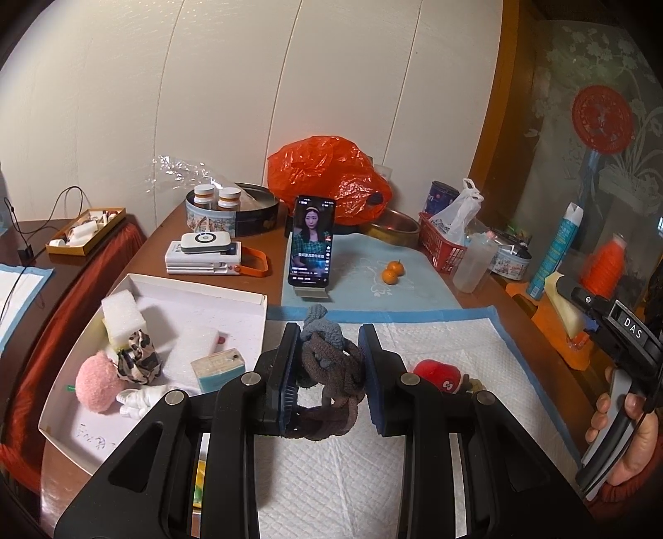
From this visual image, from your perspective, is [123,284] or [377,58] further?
[377,58]

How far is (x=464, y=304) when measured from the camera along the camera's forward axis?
1.767 feet

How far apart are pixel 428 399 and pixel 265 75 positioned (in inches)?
33.24

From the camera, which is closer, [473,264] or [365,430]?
[365,430]

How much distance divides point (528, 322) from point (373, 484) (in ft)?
1.942

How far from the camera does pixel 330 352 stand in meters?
0.094

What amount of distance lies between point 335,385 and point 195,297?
1.132 ft

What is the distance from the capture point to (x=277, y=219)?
2.259ft

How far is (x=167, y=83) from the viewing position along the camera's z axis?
0.515 meters

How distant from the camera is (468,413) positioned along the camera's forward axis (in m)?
0.062

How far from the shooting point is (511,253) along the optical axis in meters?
0.682

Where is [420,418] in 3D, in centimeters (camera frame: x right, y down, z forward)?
(2.5, 4.0, 5.8)

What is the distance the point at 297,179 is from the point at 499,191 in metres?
0.817

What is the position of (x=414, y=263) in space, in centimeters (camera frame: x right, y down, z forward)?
(22.9, -1.8, 65.8)

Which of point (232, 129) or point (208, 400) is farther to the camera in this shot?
point (232, 129)

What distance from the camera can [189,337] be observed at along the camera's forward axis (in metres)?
0.299

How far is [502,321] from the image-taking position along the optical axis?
0.506 metres
